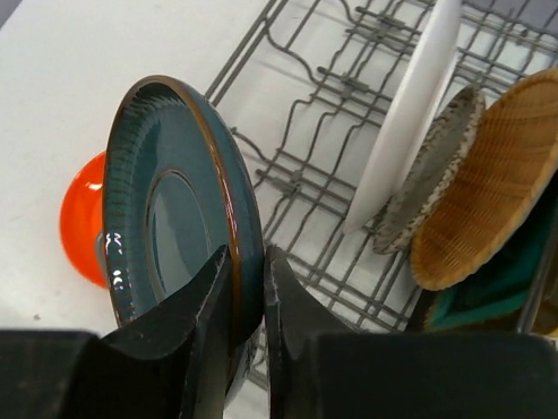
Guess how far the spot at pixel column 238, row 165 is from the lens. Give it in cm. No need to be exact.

14 cm

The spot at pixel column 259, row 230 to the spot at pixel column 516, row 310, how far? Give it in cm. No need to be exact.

14 cm

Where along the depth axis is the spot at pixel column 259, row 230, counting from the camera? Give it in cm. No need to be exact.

14 cm

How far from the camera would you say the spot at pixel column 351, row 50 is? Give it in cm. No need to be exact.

47 cm

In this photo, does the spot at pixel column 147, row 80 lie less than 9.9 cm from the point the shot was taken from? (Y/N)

N

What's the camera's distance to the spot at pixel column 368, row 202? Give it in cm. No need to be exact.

28 cm

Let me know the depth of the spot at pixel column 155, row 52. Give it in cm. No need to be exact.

50 cm

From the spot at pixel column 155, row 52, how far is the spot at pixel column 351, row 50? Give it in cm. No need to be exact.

22 cm

